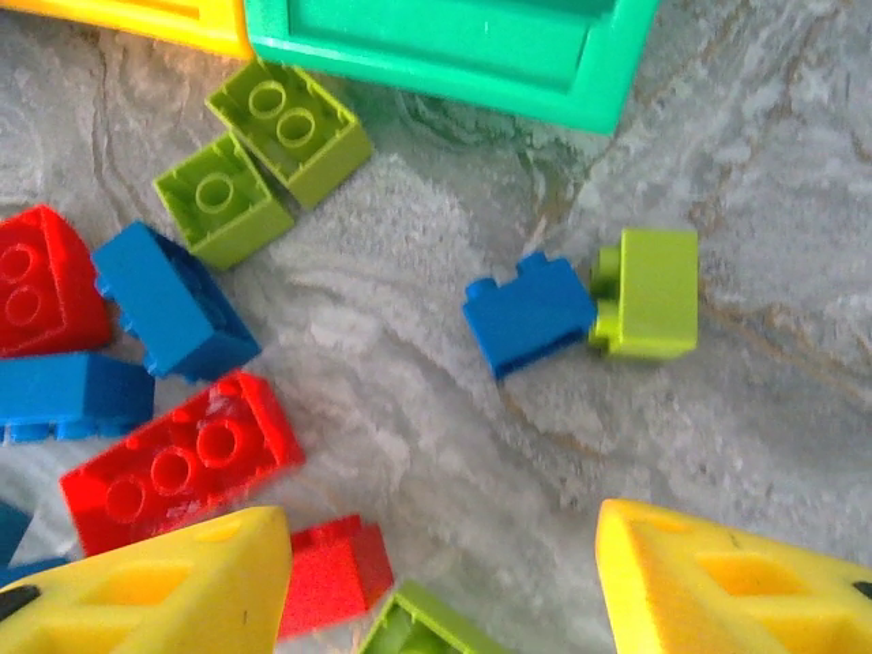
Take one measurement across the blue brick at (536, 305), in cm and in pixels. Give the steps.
Physical size ≈ 3.2 cm
Edge pixels: (475, 336), (582, 284)
Size in pixels = sqrt((582 - 475)^2 + (336 - 284)^2) = 119 px
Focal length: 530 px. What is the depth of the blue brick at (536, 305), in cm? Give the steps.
Distance = focal length * physical size / size in pixels = 530 * 3.2 / 119 = 14.3 cm
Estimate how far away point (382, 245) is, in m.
0.185
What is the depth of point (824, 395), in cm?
15.6
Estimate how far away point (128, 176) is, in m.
0.206
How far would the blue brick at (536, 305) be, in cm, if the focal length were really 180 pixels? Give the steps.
Distance = focal length * physical size / size in pixels = 180 * 3.2 / 119 = 4.8 cm
